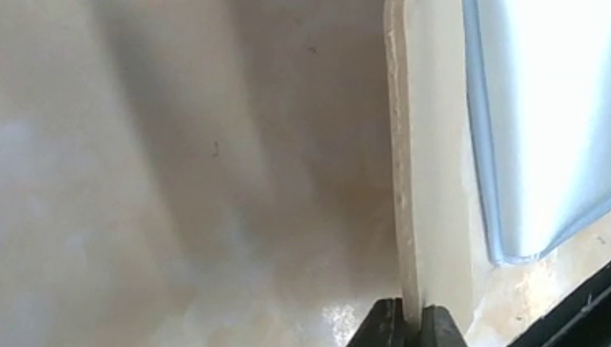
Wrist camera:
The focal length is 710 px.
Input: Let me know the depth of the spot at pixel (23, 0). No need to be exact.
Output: ~13cm
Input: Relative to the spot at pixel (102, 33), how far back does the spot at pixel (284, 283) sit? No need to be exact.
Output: ~3cm
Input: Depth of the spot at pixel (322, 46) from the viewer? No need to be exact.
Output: ~16cm
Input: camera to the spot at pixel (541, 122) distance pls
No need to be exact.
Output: ~19cm
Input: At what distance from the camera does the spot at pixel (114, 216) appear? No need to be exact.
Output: ~15cm
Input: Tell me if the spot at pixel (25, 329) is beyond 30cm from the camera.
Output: no
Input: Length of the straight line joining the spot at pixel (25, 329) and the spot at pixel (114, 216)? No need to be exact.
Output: ~3cm
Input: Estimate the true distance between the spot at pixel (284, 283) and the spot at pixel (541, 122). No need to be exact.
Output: ~9cm
